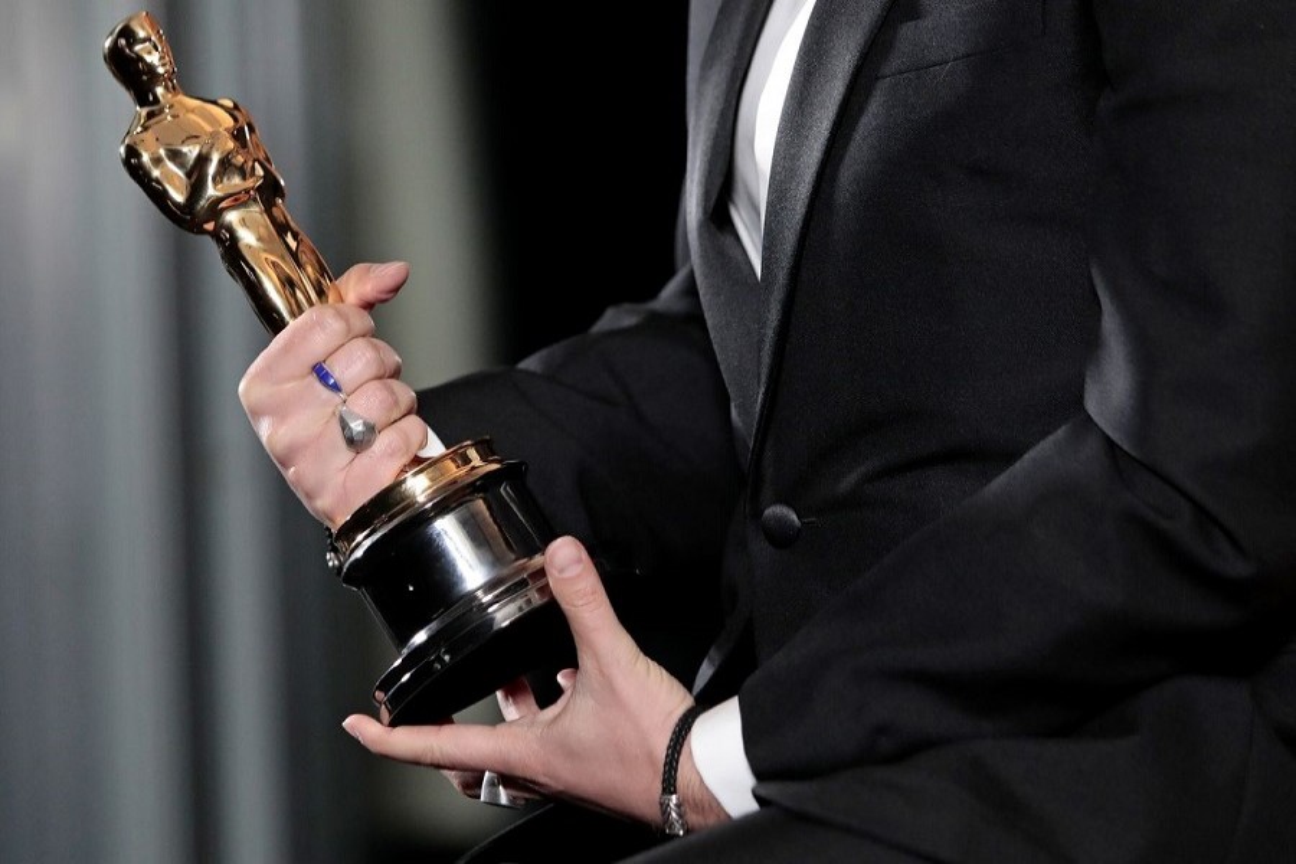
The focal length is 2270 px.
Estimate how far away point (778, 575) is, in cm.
108.0
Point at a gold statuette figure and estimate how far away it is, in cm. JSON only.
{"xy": [438, 501], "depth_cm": 103.1}
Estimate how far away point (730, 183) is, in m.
1.165
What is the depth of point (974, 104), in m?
0.993
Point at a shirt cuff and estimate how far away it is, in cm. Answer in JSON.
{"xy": [725, 758], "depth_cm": 95.0}
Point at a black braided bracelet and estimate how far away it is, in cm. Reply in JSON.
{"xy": [671, 775], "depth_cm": 96.1}
